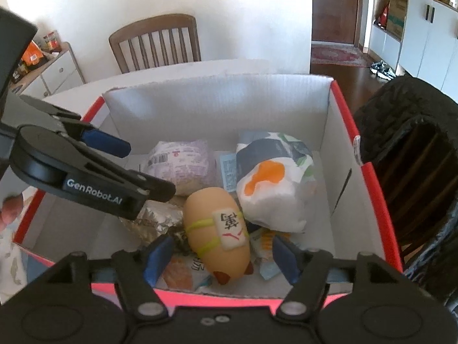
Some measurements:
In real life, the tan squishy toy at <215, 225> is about seven centimetres long.
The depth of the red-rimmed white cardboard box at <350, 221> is eighteen centimetres.
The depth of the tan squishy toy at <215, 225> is seventeen centimetres.
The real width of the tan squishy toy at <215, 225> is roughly five centimetres.
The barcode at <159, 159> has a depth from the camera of twenty-five centimetres.
